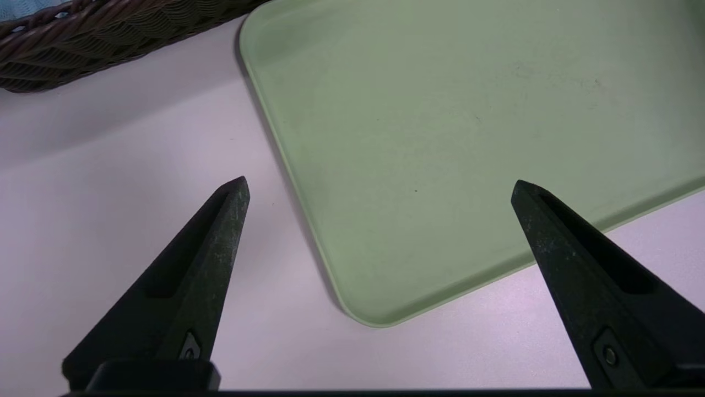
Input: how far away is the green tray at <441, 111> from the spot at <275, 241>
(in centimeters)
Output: 17.0 centimeters or so.
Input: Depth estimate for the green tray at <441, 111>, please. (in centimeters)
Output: It's roughly 29.1 centimeters from the lens.
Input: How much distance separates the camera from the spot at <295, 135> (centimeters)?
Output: Its depth is about 28.3 centimeters.
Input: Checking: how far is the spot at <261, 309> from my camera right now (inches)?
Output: I'd estimate 10.7 inches.
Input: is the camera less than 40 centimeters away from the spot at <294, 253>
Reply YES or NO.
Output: YES.
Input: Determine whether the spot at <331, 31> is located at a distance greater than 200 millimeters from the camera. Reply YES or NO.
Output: YES.
